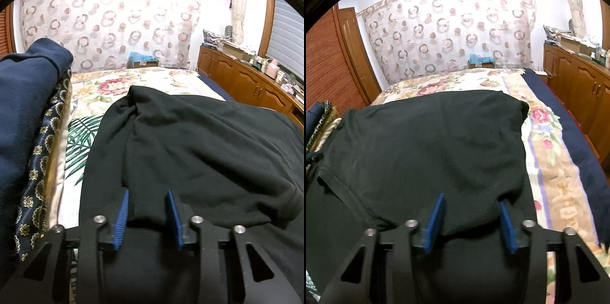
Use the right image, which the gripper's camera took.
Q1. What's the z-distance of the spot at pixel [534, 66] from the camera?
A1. 1.66 m.

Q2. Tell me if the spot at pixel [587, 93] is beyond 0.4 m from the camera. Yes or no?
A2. Yes.

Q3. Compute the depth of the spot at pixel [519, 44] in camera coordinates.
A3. 1.46 m.

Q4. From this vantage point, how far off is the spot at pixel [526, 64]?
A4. 1.65 m.

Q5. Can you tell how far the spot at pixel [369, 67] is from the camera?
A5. 1.26 m.

